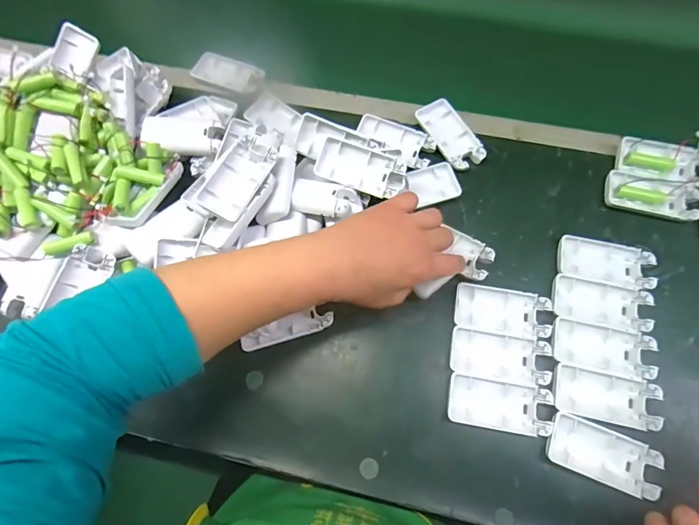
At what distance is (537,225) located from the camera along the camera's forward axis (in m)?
0.449

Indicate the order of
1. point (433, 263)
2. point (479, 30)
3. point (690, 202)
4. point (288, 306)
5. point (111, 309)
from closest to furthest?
point (111, 309), point (288, 306), point (433, 263), point (690, 202), point (479, 30)

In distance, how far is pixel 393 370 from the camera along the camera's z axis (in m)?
0.403

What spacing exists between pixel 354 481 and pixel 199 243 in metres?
0.276

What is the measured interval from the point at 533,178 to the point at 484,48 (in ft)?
0.818

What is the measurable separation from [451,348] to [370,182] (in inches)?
7.60

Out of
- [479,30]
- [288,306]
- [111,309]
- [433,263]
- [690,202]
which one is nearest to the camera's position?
[111,309]

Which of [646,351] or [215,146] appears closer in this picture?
[646,351]

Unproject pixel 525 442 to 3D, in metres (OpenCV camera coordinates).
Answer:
(0.166, 0.170, 0.377)

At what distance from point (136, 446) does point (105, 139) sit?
382mm

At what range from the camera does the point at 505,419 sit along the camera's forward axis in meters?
0.392

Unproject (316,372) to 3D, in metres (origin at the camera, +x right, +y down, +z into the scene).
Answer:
(-0.034, 0.113, 0.410)

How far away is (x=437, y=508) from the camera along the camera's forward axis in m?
0.362

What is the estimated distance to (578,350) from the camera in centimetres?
39.8

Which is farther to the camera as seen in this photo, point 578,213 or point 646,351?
point 578,213

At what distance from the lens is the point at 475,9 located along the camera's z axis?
56.3 centimetres

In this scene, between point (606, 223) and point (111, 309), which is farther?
point (606, 223)

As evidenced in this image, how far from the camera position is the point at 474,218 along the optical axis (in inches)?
17.93

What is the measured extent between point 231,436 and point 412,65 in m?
0.554

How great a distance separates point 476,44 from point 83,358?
2.021 ft

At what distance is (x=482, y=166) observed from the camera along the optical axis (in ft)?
1.549

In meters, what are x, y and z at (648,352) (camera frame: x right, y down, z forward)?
(0.298, 0.090, 0.398)

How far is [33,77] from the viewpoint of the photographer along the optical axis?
0.447m
